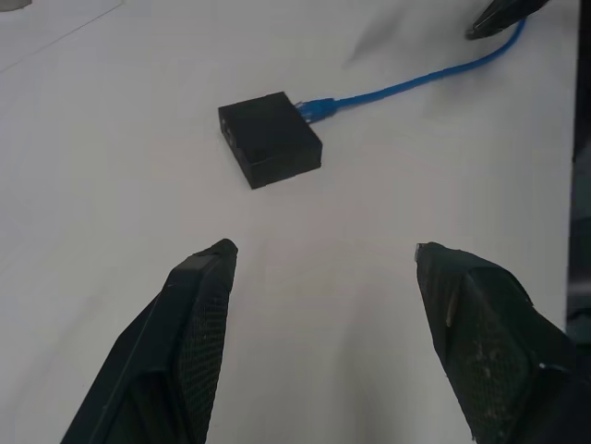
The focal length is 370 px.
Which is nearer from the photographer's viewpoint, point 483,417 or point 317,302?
point 483,417

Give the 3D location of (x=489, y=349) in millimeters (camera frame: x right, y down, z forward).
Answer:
(35, 23, 65)

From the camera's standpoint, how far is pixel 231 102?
267 mm

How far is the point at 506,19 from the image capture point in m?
0.229

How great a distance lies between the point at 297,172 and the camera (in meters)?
0.217

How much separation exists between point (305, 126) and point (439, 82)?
0.130 m

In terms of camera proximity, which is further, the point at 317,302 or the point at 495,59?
the point at 495,59

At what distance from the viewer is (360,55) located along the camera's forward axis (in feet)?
0.990

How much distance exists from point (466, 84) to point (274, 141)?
16.9 centimetres

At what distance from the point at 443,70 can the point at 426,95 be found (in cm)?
3.4

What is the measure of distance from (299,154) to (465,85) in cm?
15.8

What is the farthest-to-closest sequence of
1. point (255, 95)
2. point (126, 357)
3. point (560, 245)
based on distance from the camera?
point (255, 95), point (560, 245), point (126, 357)

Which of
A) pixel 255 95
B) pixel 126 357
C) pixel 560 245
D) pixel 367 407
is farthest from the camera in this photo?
pixel 255 95

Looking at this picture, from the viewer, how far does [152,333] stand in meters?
0.063

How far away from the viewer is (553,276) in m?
0.184

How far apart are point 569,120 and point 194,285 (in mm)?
294

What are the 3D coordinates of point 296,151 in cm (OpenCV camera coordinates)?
(0.1, -4.1, 20.5)

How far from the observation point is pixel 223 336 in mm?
88

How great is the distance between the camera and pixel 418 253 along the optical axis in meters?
0.101

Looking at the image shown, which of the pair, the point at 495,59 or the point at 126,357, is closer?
the point at 126,357

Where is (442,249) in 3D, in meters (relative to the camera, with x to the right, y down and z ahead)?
(0.038, 0.007, 0.093)

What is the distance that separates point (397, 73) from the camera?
0.931 feet

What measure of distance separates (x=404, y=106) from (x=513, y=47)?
13.3 cm
